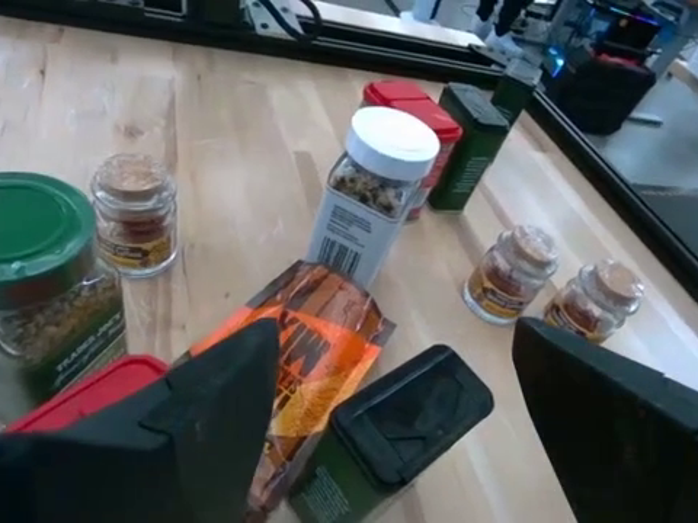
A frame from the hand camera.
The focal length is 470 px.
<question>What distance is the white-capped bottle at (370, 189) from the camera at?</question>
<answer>229mm.</answer>
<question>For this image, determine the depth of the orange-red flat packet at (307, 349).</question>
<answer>235mm.</answer>
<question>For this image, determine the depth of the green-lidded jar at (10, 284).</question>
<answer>123mm.</answer>
